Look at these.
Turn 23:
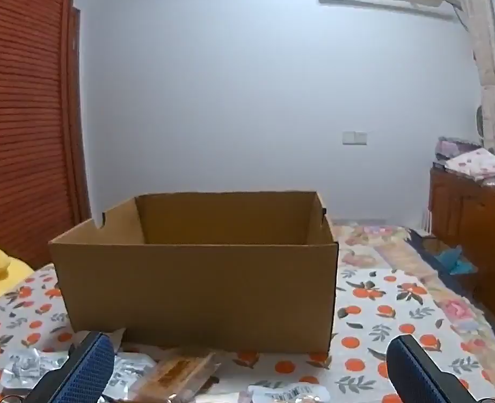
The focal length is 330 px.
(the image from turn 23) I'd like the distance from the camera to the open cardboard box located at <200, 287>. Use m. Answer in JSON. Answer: {"value_m": 0.30}
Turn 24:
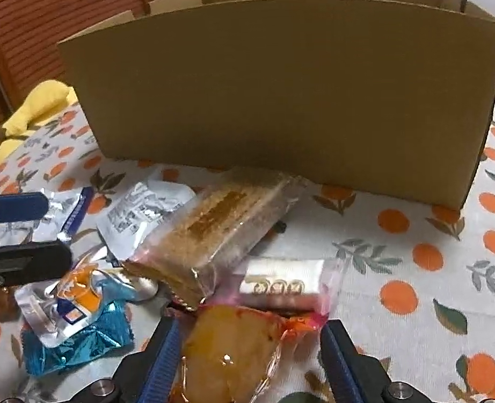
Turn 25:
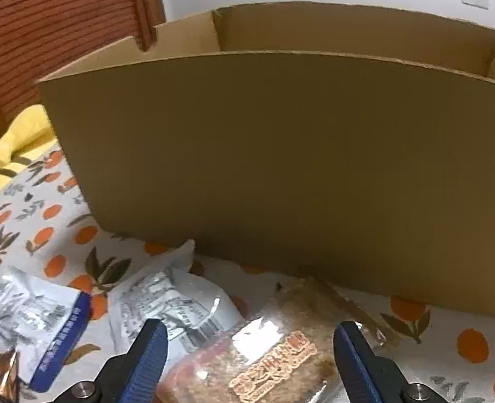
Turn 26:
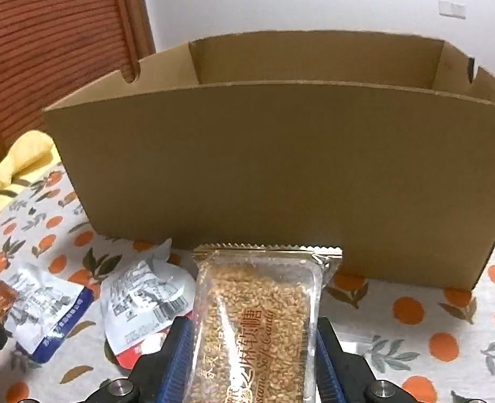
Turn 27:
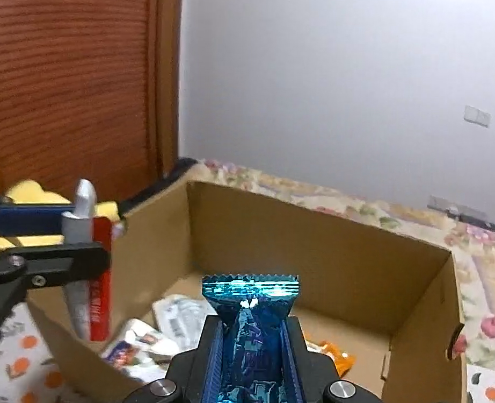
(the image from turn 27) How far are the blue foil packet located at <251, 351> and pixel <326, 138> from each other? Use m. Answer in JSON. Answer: {"value_m": 2.00}
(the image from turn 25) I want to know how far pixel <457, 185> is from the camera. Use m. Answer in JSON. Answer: {"value_m": 0.10}
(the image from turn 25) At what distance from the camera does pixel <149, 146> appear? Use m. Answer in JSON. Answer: {"value_m": 0.15}
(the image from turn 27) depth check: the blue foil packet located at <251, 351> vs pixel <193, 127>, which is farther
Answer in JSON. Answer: {"value": "pixel <193, 127>"}
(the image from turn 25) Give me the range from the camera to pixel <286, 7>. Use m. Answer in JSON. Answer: {"value_m": 0.29}
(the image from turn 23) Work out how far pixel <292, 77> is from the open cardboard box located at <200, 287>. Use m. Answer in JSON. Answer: {"value_m": 2.01}
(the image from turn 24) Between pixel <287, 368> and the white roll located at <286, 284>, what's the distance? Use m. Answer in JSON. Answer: {"value_m": 0.04}
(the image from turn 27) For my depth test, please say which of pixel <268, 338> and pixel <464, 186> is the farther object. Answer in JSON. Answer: {"value": "pixel <464, 186>"}
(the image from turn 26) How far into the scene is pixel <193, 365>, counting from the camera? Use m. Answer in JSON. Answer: {"value_m": 0.10}
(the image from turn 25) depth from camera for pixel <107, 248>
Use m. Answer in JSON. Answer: {"value_m": 0.22}
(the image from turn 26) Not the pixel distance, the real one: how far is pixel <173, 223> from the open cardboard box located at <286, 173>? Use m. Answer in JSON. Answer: {"value_m": 0.10}
